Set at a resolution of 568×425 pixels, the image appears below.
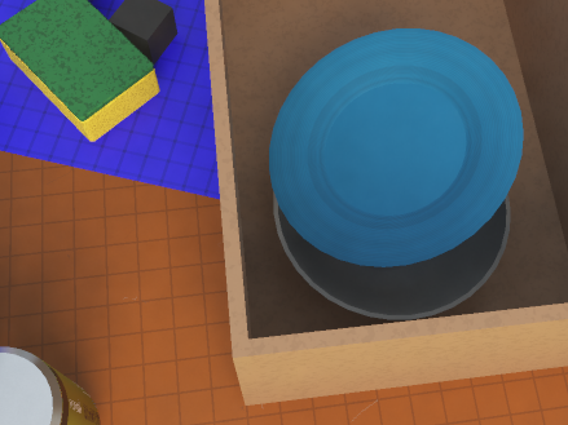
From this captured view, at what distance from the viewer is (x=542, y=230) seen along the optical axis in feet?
1.942

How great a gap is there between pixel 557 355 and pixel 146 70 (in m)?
0.358

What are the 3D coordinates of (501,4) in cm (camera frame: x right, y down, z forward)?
(18.9, -18.1, 66.8)

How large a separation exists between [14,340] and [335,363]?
0.250m

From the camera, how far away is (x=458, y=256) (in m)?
0.566

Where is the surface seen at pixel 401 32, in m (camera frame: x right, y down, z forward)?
(0.083, -0.127, 0.548)

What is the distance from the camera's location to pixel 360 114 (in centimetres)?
55.0

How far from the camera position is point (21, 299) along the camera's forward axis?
0.574 m

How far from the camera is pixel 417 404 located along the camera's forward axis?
548mm

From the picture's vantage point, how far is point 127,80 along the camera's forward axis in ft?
1.946

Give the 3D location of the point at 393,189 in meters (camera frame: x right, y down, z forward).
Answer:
(0.074, -0.016, 0.522)

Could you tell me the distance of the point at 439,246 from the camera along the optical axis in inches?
19.23

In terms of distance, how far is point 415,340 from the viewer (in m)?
0.402

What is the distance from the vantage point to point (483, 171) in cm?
49.7
